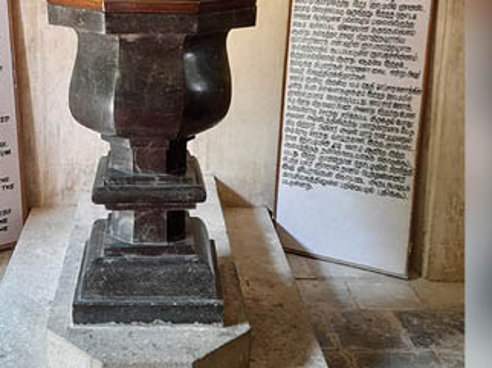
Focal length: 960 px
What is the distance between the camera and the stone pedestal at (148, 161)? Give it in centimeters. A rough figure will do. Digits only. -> 301
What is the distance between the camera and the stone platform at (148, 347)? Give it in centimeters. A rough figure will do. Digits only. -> 282
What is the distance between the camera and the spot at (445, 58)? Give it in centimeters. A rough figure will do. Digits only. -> 402
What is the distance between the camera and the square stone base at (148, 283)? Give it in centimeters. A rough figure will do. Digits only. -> 297
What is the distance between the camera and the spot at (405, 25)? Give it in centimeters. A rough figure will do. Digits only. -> 410
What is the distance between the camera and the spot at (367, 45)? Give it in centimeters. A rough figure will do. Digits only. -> 420
